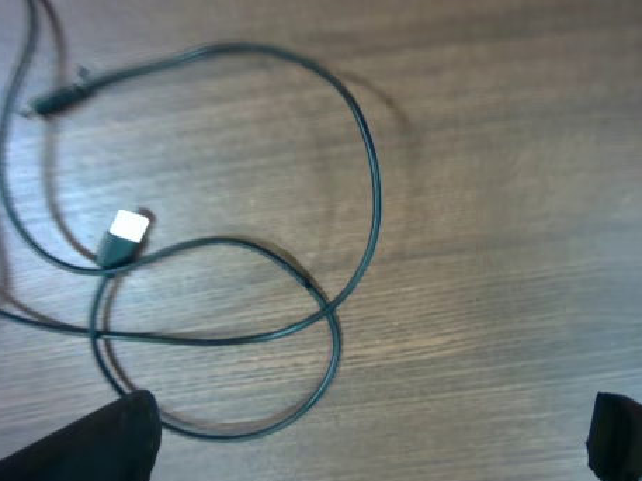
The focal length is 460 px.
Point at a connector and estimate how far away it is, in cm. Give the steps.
Pixel: (122, 241)
Edges: (111, 267), (133, 212)
Apparent size = √((133 − 111)² + (267 − 212)²) = 59 px
Actual size ≈ 3.0 cm
Depth = focal length × actual size ÷ apparent size = 460 × 3.0 ÷ 59 = 23.4 cm
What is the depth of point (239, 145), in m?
0.22
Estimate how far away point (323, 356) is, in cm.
23.3
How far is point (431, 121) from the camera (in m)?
0.22
